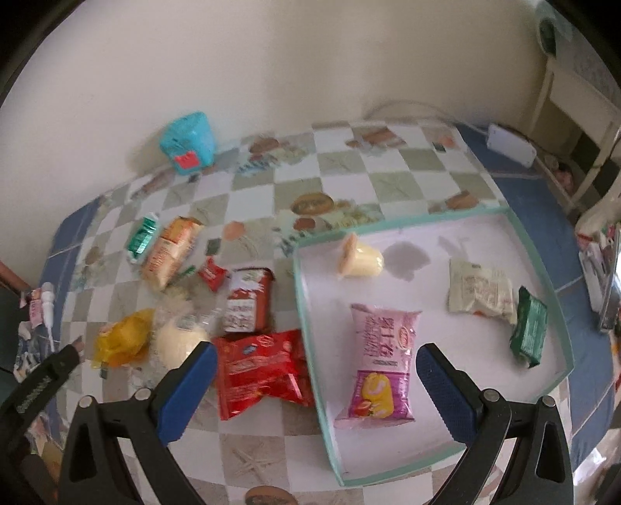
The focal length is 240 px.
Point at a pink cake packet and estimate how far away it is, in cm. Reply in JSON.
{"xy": [379, 359], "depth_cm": 16.7}
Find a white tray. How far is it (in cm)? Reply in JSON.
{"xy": [311, 295], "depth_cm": 23.5}
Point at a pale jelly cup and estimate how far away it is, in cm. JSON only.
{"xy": [359, 254], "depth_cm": 20.9}
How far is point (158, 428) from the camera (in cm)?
5.1
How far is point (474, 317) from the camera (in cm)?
20.6
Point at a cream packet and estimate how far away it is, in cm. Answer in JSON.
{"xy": [479, 297], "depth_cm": 19.6}
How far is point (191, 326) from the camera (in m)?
0.182
